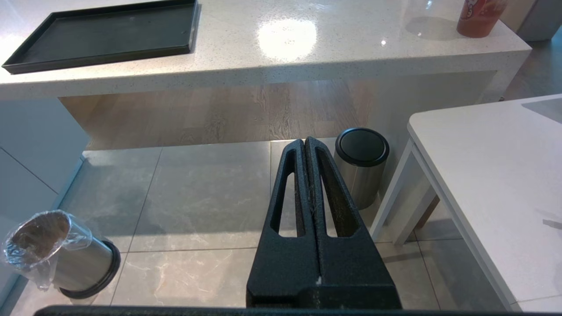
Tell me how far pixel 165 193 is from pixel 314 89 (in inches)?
42.42

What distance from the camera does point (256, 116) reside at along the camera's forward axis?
1.648 meters

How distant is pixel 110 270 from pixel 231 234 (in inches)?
19.18

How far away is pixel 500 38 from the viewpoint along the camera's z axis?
0.515 meters

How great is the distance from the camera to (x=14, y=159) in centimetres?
103.5

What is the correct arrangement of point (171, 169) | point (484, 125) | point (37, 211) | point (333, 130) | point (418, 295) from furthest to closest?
point (333, 130)
point (171, 169)
point (37, 211)
point (418, 295)
point (484, 125)

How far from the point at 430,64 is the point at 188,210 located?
110.9 centimetres

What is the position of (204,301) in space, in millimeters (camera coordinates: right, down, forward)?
(-280, 513, 1022)

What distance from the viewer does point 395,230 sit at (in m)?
1.092

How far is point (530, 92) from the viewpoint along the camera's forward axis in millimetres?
1698

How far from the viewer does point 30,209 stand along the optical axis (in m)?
1.101

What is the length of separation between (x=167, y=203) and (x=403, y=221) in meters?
1.018

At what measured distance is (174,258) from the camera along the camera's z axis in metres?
1.131

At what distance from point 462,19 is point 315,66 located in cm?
30.0

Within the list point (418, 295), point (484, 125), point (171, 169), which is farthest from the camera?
point (171, 169)

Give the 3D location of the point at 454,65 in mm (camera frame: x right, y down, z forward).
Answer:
(320, -179, 506)

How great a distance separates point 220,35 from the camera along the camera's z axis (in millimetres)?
581

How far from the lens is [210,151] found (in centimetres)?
148.7

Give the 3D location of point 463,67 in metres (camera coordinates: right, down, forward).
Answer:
(0.341, -0.176, 0.511)

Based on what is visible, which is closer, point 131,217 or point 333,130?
point 131,217

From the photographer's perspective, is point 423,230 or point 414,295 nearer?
point 414,295

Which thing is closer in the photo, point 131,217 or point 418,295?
point 418,295

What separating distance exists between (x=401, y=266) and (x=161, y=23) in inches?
43.96
